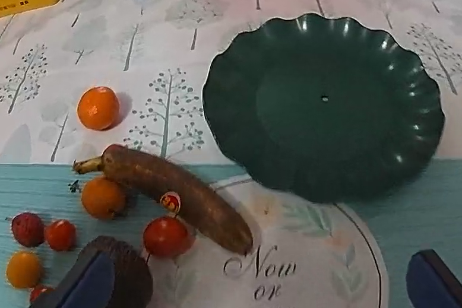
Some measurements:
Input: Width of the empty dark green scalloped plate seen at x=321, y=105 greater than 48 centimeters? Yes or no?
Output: No.
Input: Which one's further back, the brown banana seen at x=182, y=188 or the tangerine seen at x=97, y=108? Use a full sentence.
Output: Between the brown banana seen at x=182, y=188 and the tangerine seen at x=97, y=108, the object deeper in the scene is the tangerine.
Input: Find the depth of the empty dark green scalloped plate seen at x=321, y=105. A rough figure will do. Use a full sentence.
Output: Measured from the camera, the empty dark green scalloped plate seen at x=321, y=105 is 36 centimeters away.
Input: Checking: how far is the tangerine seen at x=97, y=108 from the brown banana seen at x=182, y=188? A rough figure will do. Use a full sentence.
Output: The straight-line distance between the tangerine seen at x=97, y=108 and the brown banana seen at x=182, y=188 is 14 centimeters.
